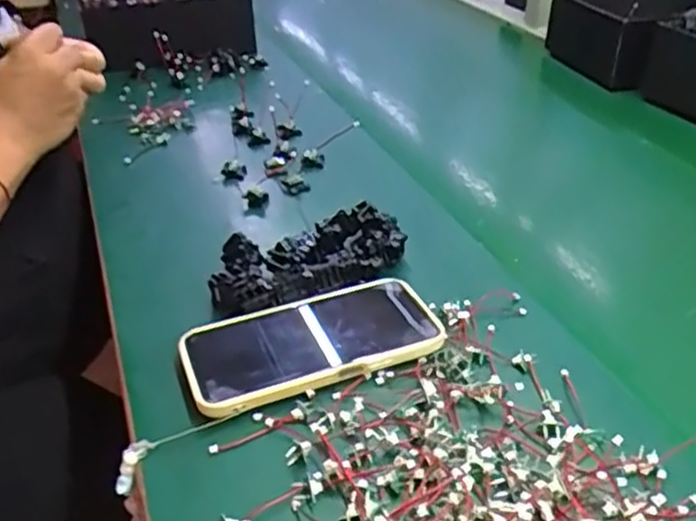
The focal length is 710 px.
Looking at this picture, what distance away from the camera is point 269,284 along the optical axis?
522 mm

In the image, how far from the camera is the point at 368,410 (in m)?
0.433

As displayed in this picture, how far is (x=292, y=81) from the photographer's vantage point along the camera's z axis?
1047 millimetres

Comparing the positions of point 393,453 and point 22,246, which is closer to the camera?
point 393,453

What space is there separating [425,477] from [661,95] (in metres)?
0.723

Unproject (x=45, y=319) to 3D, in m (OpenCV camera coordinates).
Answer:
(-0.272, 0.053, 0.638)

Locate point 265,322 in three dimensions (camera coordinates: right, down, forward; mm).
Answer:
(-57, 43, 490)

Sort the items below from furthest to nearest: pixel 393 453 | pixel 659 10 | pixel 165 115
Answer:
pixel 659 10
pixel 165 115
pixel 393 453

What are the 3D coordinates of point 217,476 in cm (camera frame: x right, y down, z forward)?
(-7.3, 12.1, 39.9)

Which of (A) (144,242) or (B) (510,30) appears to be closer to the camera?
(A) (144,242)

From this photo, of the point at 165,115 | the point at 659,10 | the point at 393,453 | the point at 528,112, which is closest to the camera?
the point at 393,453

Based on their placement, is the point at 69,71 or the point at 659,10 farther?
the point at 659,10

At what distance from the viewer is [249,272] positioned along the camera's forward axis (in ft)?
1.725

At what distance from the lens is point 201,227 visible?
619 mm

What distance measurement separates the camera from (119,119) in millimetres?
800

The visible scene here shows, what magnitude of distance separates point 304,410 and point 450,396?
0.298 ft

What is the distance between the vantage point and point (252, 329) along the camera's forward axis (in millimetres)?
481

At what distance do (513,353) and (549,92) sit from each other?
2.733 feet

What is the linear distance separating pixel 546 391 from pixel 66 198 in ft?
1.473

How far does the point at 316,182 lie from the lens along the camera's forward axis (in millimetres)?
723

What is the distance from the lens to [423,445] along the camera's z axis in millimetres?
400

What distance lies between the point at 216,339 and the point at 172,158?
315 mm

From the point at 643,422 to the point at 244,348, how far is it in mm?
257
